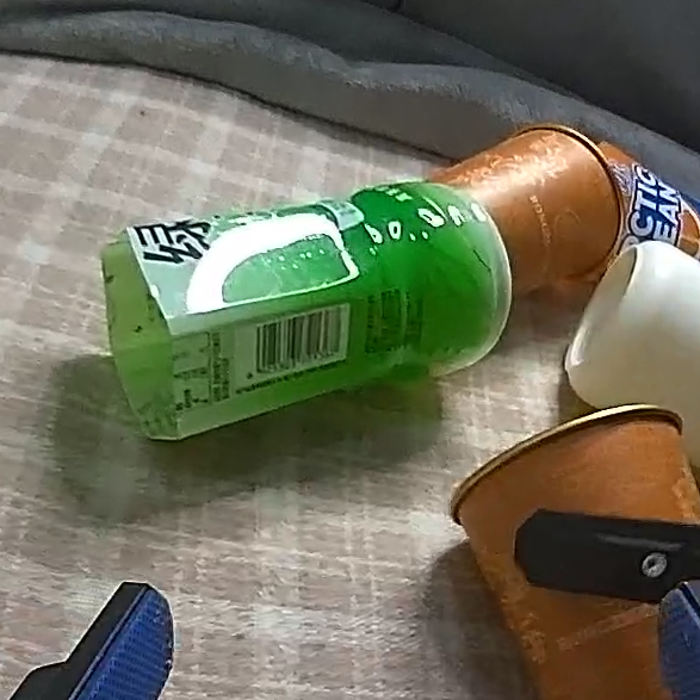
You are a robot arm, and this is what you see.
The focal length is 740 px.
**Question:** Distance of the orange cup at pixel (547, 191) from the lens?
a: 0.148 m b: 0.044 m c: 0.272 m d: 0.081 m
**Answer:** c

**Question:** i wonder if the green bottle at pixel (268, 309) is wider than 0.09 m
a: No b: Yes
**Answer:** a

